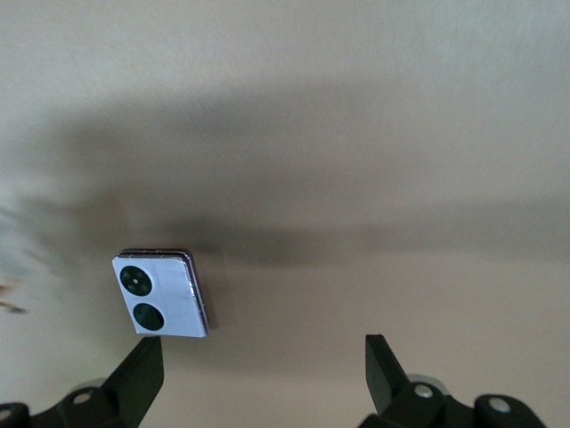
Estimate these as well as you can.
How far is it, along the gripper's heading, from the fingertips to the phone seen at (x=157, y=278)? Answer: 0.134 m more.
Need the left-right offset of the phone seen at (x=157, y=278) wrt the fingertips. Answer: 0.100 m to the left, approximately.
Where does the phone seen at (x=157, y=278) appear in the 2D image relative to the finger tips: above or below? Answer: The phone seen at (x=157, y=278) appears above the finger tips in the 2D image.
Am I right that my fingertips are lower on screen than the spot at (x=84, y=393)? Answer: No.
